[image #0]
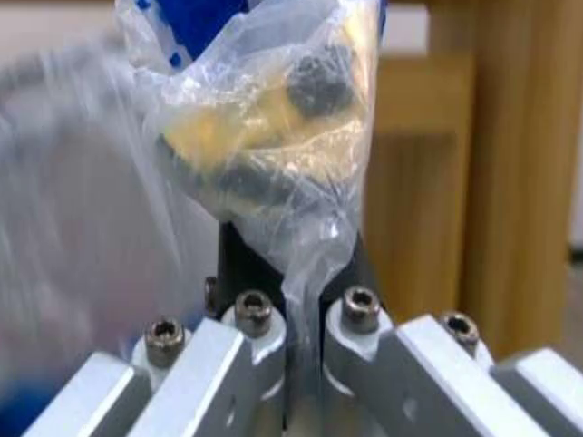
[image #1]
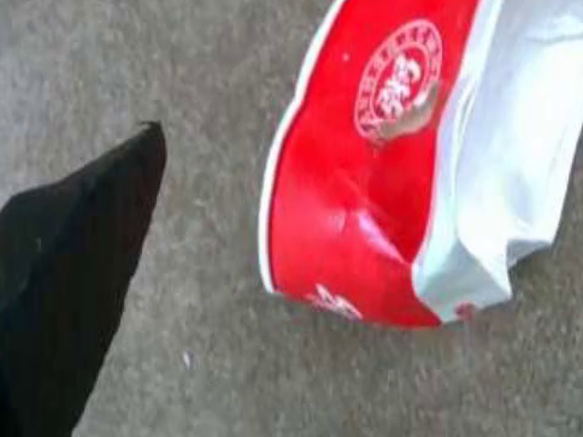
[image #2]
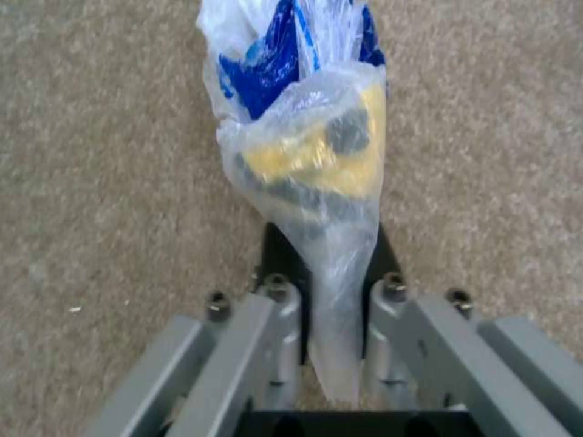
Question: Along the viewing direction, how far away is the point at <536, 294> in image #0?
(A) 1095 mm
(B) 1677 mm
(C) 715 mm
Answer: C

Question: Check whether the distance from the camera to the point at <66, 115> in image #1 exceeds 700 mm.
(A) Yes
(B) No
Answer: B

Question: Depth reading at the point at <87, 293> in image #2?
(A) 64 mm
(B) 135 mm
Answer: B

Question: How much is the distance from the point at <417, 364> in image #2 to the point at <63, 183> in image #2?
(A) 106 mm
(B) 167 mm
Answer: B

